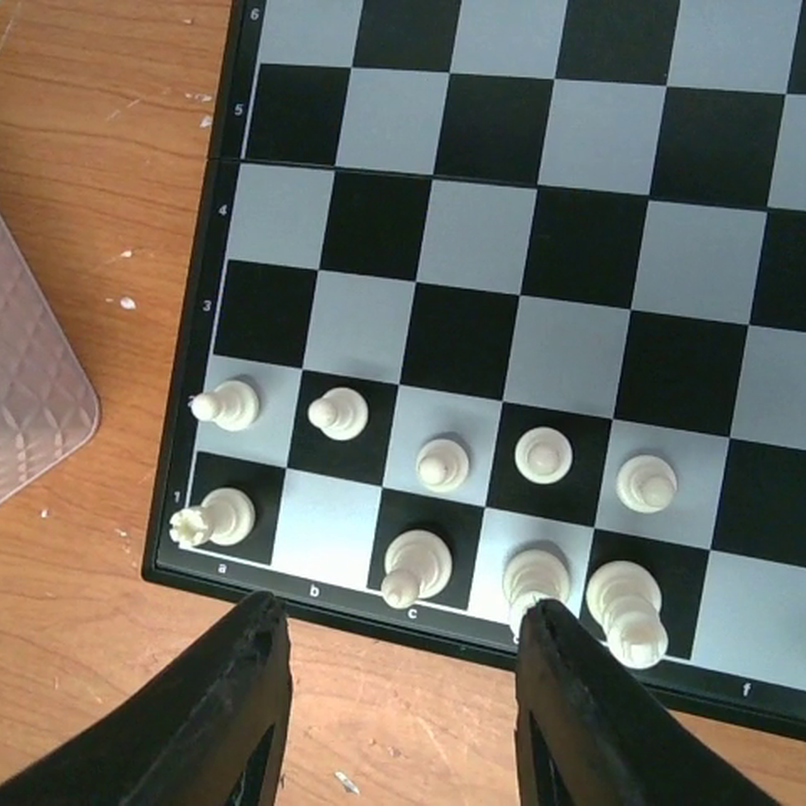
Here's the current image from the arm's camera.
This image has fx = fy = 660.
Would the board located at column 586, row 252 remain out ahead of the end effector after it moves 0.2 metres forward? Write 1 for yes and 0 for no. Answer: 0
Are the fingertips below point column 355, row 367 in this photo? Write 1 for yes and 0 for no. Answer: 1.
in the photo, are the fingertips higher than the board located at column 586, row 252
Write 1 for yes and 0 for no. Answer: 0.
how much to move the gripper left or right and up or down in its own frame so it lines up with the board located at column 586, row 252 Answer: Right: 51 millimetres and up: 23 millimetres.
